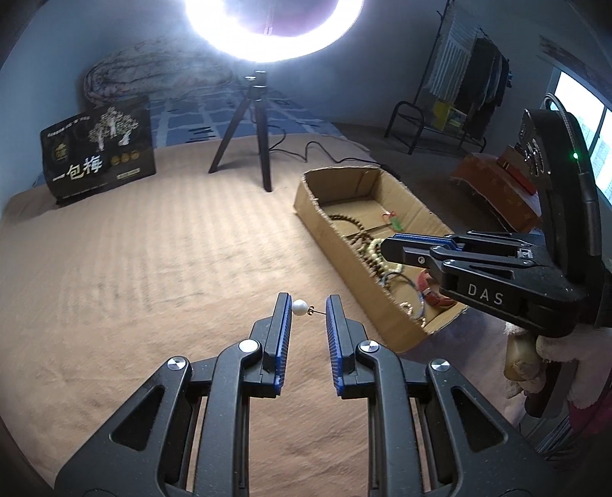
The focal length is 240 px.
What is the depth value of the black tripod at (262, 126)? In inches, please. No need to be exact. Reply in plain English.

I'd estimate 14 in.

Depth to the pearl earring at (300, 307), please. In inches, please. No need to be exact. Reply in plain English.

Estimated at 5 in.

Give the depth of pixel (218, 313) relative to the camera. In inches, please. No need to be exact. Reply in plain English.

Roughly 9 in.

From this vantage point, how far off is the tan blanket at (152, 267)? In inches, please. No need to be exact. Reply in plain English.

Roughly 9 in from the viewpoint.

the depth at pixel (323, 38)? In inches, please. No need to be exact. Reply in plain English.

About 10 in from the camera.

